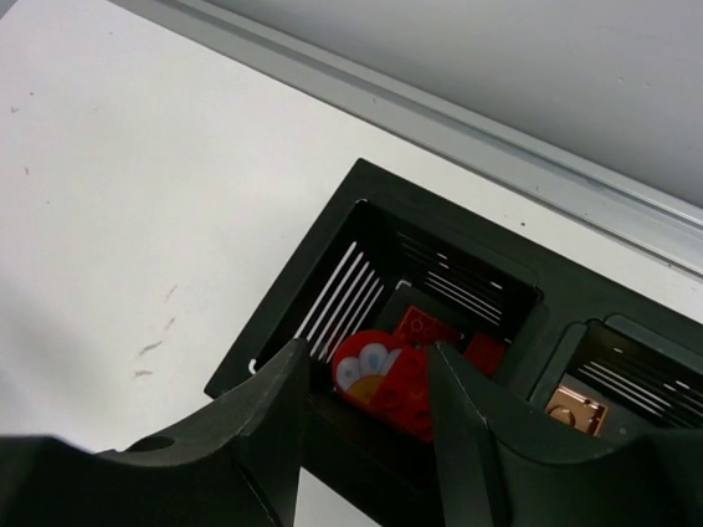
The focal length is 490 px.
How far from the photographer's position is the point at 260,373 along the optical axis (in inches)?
4.53

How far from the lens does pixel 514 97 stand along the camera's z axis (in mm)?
332

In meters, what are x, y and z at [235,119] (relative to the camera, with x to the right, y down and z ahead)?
(-0.088, -0.109, 0.379)

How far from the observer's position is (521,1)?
10.70 inches

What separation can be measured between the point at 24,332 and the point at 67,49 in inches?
9.87

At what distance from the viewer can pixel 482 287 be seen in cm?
19.4

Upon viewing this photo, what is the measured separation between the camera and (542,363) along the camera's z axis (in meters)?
0.15

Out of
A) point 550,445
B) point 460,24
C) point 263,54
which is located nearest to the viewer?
point 550,445

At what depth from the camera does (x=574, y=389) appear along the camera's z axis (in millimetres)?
239

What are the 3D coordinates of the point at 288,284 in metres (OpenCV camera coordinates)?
(-0.023, 0.008, 0.183)

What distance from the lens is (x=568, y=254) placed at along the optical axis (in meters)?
0.29

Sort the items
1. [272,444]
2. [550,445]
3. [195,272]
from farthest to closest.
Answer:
[195,272], [272,444], [550,445]

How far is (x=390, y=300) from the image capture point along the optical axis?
281 millimetres

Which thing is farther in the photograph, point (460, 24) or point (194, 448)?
point (460, 24)

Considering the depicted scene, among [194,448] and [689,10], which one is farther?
[689,10]

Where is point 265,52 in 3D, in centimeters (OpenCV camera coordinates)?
(-6.8, -16.7, 39.6)

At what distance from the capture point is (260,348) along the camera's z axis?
0.580ft

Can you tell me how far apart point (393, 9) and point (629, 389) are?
27.8cm

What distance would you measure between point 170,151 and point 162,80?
0.07m

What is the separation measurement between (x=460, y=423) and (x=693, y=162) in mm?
283

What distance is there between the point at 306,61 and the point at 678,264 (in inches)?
11.73

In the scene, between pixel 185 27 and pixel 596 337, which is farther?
pixel 185 27

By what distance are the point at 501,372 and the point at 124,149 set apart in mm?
353
